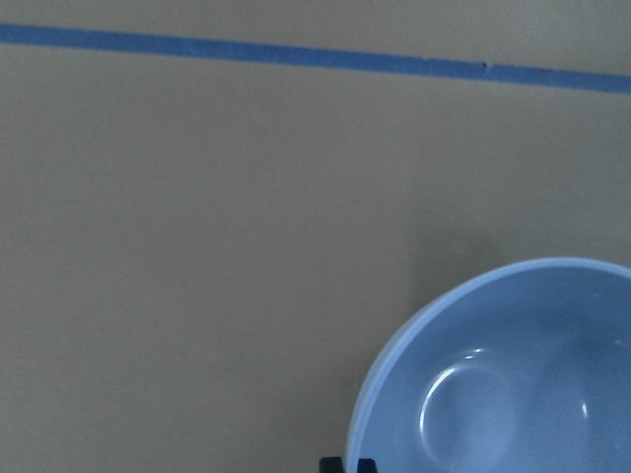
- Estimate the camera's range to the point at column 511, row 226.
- 22.8 cm.
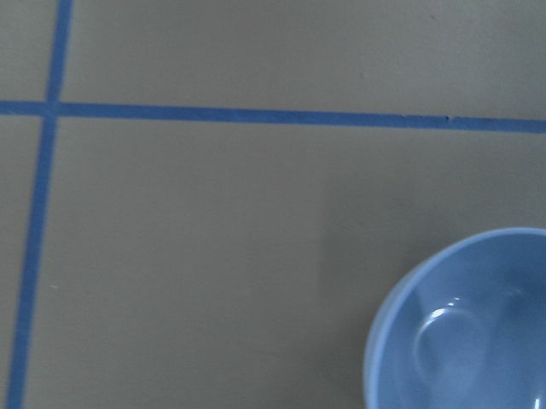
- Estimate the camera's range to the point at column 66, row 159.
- 25.5 cm.
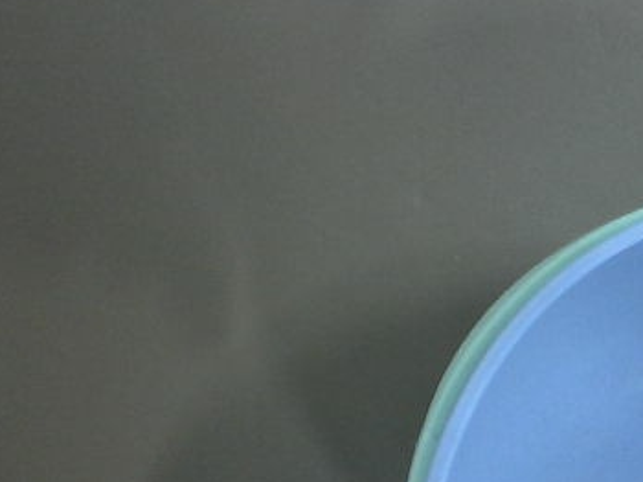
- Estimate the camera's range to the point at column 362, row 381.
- 23.1 cm.
